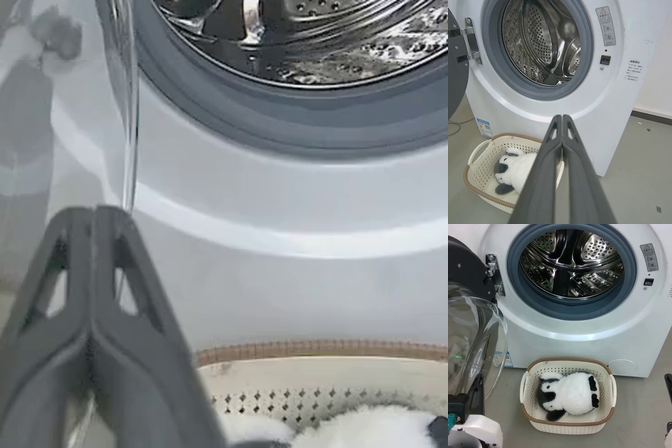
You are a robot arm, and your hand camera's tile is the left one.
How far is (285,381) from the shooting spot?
599mm

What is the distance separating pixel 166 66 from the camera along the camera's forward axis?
0.459m

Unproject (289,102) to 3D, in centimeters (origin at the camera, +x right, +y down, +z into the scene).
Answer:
(4.6, -8.9, 50.7)

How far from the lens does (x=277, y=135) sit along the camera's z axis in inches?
19.74

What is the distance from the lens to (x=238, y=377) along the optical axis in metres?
0.590

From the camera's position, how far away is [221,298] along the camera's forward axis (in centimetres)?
57.7

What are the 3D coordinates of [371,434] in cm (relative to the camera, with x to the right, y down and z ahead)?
(11.0, 16.1, 55.6)

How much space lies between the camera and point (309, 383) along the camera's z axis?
23.61 inches

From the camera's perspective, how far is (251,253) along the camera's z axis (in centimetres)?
54.5

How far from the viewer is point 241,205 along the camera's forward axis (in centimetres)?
53.5

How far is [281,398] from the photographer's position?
60.4 centimetres

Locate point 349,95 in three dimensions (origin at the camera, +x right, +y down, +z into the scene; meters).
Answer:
(0.089, -0.094, 0.515)
